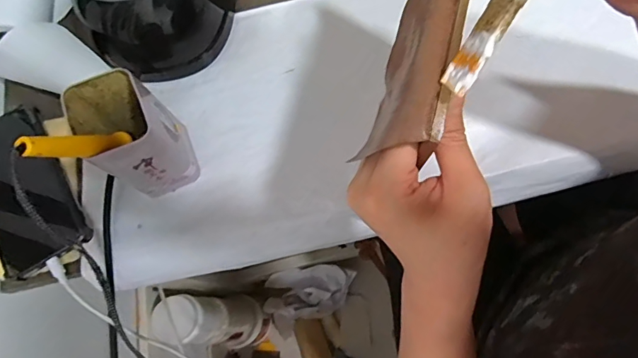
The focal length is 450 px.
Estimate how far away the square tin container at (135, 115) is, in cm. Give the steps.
Opposite edges: (94, 76), (164, 195)
True size ~ 12.8 cm
Size in pixels = sqrt((164 - 94)**2 + (195 - 76)**2) = 138 px
Distance from the camera = focal length * true size / size in pixels = 450 * 12.8 / 138 = 41.7 cm
